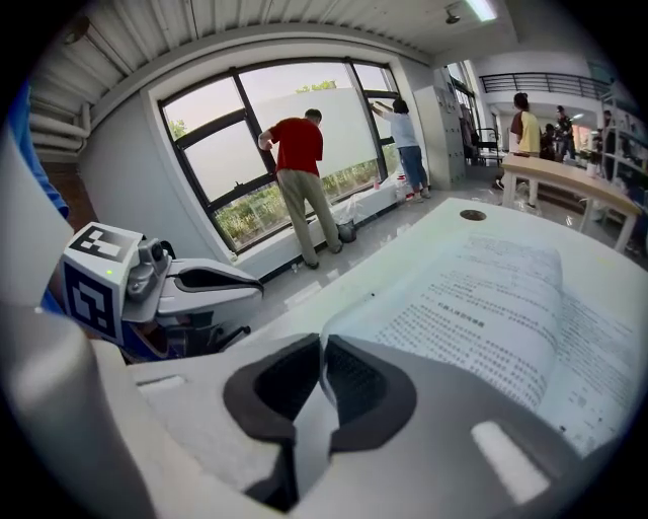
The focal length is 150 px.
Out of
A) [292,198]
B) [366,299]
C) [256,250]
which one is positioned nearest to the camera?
[366,299]

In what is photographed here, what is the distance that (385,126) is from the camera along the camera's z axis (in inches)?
77.14

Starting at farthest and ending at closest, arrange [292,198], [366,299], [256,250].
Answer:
1. [256,250]
2. [292,198]
3. [366,299]

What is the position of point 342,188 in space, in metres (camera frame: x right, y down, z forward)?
(0.266, -1.062, 2.168)

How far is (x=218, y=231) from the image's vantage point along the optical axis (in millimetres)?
1586

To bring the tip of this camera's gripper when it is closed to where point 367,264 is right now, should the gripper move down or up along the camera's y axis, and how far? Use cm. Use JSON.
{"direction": "up", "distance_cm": 4.3}

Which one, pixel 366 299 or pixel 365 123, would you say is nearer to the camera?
pixel 366 299

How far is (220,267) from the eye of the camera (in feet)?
0.525

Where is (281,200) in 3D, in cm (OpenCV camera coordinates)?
(-56.0, -75.9, 187.5)

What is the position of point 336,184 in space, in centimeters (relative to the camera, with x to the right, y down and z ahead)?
(17.1, -108.1, 211.0)

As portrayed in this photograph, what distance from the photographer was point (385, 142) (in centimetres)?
206.8

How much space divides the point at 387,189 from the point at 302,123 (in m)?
1.488

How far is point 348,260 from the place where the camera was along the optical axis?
1659 millimetres

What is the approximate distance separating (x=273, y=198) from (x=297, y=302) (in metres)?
1.318

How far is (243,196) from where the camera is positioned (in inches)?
64.58

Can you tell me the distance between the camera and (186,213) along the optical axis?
116.7cm

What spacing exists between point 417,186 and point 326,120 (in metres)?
1.633

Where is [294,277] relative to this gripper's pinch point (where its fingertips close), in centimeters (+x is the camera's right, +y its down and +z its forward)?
(-35.4, 16.6, 164.7)

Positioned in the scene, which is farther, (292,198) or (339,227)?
(339,227)

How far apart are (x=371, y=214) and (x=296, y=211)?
1172 millimetres

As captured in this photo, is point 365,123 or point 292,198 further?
point 365,123

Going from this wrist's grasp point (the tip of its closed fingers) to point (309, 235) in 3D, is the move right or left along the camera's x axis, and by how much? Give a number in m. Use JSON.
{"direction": "left", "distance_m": 0.155}

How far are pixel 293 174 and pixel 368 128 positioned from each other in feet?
5.687

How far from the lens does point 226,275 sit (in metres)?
0.155

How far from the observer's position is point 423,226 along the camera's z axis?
0.282 m

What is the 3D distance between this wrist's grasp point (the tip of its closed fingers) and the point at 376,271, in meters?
0.160

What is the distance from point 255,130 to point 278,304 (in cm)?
195.0
